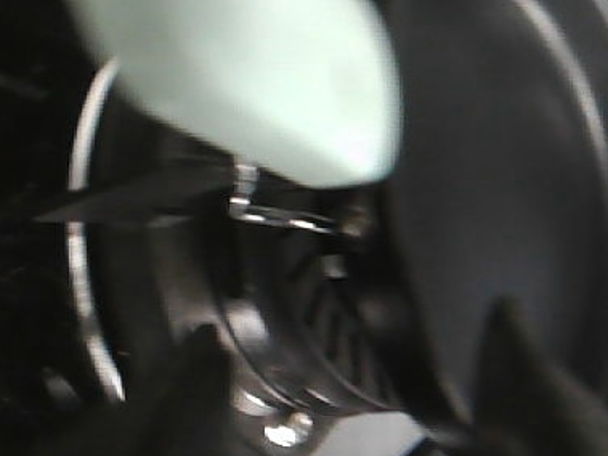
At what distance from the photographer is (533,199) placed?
9.61 inches

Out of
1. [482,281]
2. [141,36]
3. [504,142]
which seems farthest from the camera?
[504,142]

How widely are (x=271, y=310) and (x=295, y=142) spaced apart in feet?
0.34

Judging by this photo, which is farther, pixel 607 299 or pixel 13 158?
pixel 607 299

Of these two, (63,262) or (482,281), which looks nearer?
(63,262)

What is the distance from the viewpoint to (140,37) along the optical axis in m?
0.08

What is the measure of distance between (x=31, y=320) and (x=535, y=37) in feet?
0.55

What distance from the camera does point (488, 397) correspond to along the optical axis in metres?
0.11

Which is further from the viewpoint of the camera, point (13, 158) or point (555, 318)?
point (555, 318)

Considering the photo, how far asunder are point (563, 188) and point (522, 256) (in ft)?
0.12

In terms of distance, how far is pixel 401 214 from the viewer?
15.2 centimetres

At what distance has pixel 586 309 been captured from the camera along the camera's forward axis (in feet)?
0.82

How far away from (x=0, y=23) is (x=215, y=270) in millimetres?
78

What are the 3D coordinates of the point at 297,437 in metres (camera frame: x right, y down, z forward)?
(-0.002, 0.058, 0.221)

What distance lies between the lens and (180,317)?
7.90 inches

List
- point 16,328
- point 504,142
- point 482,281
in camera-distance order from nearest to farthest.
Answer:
point 16,328 < point 482,281 < point 504,142

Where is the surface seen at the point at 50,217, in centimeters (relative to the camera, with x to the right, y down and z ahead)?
(-5.2, -0.2, 17.0)

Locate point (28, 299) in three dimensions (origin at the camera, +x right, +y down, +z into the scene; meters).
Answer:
(-0.063, 0.016, 0.189)

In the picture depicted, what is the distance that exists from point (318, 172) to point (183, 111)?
0.03 meters

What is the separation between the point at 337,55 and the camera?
11.0 centimetres

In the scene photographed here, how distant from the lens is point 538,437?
9.2 cm

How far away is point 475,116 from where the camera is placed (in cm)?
22.9
